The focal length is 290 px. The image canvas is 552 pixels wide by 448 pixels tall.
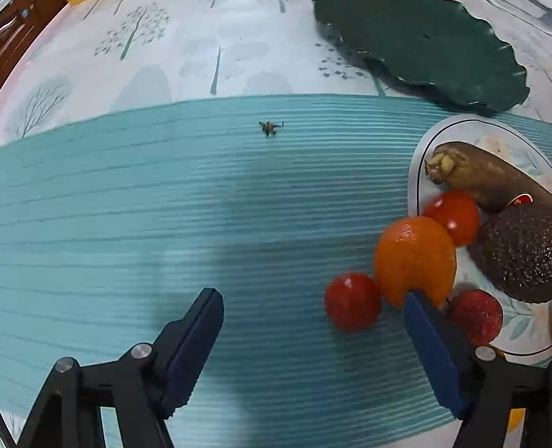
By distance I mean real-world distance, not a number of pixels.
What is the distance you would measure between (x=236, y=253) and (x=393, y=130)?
0.443 feet

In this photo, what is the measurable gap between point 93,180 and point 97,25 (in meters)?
0.25

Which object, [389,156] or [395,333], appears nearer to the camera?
[395,333]

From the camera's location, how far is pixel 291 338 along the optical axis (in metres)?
0.14

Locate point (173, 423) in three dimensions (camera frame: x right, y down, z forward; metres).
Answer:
(-0.057, 0.104, 0.121)

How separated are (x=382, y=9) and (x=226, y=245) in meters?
0.30

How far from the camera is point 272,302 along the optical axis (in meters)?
0.15

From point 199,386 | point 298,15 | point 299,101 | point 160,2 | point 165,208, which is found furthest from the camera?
point 160,2

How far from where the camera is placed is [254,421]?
0.12 meters

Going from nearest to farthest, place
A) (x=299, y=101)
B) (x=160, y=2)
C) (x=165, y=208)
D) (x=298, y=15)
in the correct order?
(x=165, y=208)
(x=299, y=101)
(x=298, y=15)
(x=160, y=2)

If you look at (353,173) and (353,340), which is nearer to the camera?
(353,340)

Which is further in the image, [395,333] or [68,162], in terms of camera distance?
[68,162]

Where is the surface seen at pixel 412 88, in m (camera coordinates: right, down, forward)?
(0.110, -0.114, 0.205)

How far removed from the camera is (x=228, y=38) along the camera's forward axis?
225mm

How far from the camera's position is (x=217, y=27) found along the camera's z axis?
233mm

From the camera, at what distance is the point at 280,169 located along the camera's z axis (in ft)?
0.57

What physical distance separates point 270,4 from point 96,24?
22.6 cm

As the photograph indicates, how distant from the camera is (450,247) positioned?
0.12 metres

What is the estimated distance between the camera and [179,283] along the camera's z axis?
0.488ft

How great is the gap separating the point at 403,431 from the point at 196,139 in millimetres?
214

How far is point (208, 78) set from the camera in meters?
0.20

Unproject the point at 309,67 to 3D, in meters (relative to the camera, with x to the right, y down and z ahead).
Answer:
(0.024, -0.125, 0.209)

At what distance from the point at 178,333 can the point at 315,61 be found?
0.22 meters
